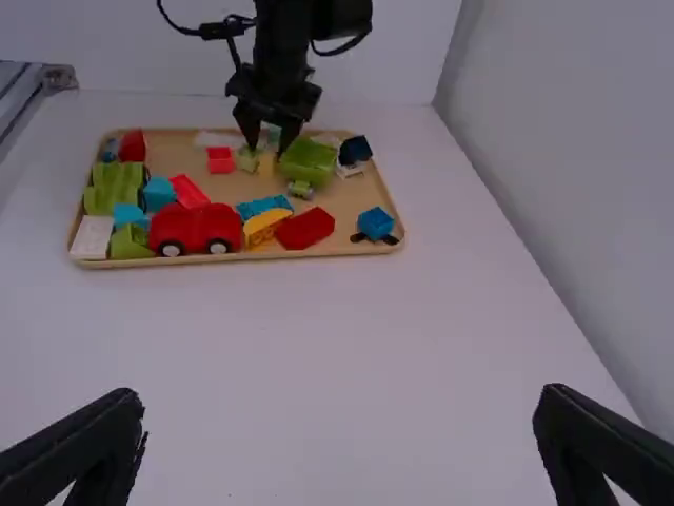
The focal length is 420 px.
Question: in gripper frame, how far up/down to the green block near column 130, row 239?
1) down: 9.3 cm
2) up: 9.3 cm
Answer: 1

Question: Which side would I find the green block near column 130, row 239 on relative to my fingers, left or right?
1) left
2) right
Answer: 1

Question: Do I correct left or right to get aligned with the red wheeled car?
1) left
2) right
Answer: 1

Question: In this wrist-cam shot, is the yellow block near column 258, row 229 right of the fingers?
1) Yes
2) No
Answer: 2

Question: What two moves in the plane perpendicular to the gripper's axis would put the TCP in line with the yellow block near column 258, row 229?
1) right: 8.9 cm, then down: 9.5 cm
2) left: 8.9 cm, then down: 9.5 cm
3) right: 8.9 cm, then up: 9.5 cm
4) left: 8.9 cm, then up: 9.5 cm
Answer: 2

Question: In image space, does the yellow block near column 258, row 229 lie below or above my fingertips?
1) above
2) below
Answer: 1

